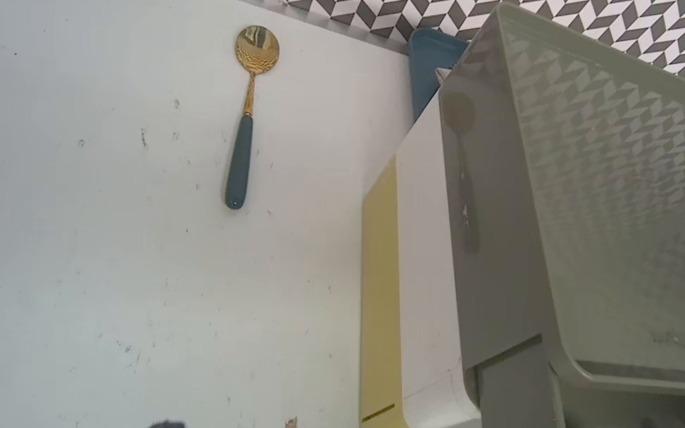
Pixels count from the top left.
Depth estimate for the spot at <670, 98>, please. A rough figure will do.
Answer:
30 centimetres
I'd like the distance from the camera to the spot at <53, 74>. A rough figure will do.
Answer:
40 centimetres
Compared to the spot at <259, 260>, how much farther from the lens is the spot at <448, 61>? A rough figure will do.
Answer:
18 centimetres
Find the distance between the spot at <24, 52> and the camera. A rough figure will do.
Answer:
40 centimetres
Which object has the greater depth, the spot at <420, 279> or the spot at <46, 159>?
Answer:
the spot at <46, 159>
